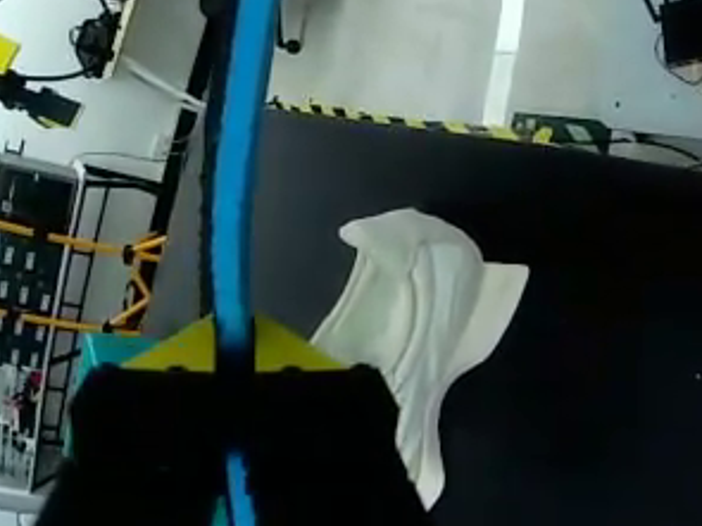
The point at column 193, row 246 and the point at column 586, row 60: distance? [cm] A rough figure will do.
96 cm
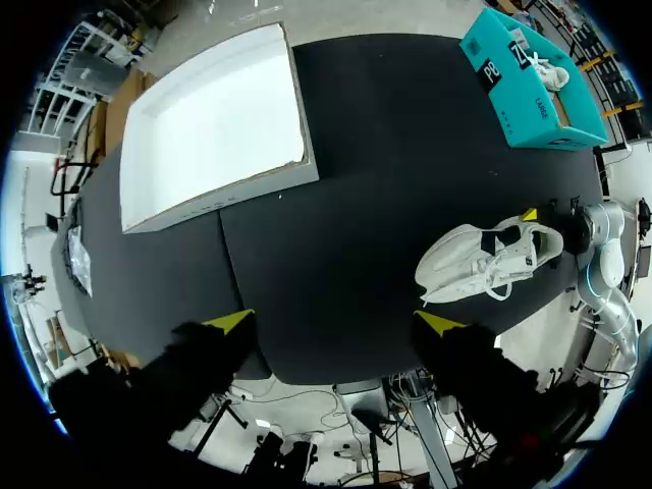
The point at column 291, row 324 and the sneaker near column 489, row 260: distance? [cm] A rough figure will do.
34 cm
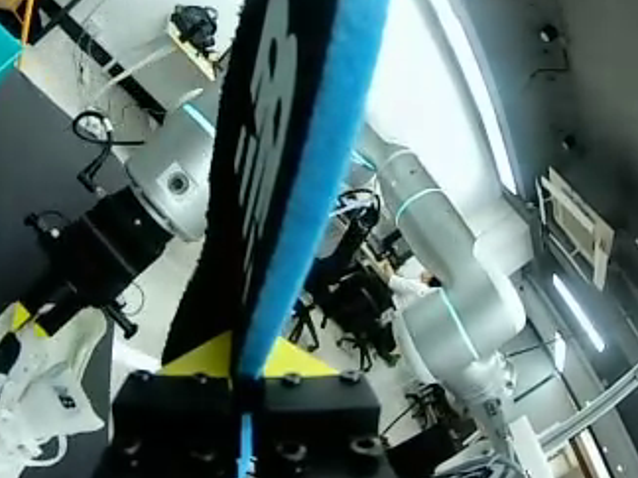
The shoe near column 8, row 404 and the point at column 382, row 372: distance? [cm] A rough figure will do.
521 cm
